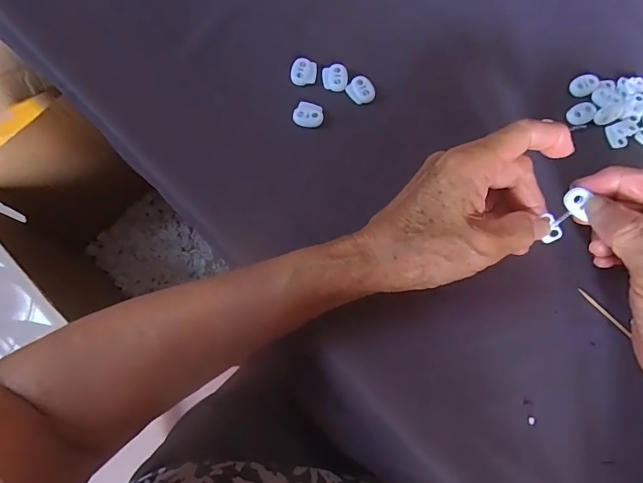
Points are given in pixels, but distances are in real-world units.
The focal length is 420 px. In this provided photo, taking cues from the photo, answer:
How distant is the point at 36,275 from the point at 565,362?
0.803 meters

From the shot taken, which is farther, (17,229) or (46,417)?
(17,229)

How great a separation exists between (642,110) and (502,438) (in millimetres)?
262

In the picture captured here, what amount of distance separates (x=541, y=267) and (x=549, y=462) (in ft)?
0.398

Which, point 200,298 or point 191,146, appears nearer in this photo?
point 200,298

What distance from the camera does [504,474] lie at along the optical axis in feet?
0.855

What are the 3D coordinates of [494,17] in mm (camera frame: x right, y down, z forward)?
(140, -181, 342)

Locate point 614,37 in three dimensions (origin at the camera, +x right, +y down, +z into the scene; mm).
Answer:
(236, -164, 341)

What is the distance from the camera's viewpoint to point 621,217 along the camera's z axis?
230 mm

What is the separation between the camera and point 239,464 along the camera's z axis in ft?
1.030

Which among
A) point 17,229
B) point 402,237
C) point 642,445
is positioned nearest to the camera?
point 402,237

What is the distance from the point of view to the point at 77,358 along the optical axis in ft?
0.788

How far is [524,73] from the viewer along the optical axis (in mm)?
329

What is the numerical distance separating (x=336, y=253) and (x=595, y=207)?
152mm

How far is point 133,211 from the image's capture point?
33.18 inches

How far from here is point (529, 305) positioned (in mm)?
283

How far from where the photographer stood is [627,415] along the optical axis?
0.266 metres

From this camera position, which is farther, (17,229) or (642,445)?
(17,229)

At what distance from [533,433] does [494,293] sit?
0.089 meters

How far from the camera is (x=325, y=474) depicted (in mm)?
318

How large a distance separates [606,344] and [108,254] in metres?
0.809

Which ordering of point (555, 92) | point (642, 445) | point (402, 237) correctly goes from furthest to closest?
point (555, 92)
point (642, 445)
point (402, 237)

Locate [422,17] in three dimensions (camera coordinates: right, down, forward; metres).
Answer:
(0.083, -0.182, 0.345)
